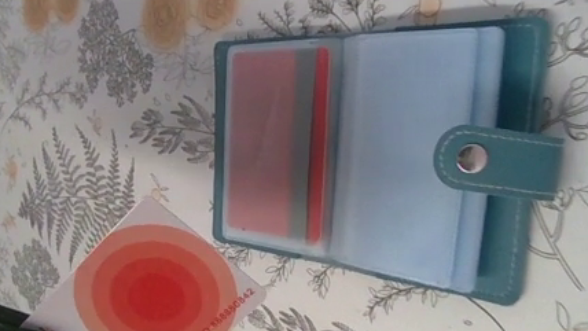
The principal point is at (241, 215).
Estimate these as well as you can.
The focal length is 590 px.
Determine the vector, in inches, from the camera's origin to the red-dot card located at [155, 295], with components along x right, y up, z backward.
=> -1.1, -1.0, -7.5
